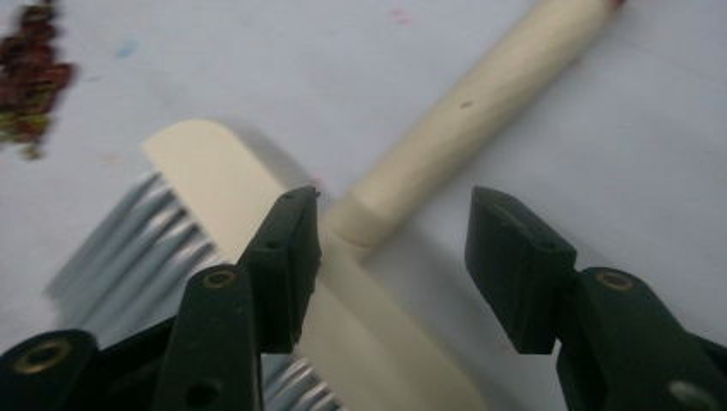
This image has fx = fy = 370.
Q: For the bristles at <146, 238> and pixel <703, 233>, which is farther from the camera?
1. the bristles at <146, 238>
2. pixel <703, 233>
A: 1.
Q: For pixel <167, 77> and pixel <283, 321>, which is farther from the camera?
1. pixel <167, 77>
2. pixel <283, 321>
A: 1.
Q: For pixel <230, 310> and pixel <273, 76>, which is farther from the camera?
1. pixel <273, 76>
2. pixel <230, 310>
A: 1.
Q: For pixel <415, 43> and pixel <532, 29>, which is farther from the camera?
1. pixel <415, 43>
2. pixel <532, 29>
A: 1.
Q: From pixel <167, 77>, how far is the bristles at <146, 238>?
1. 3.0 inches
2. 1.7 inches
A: 1.
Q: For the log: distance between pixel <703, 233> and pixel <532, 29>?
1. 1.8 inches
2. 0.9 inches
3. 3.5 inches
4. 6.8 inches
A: 3.
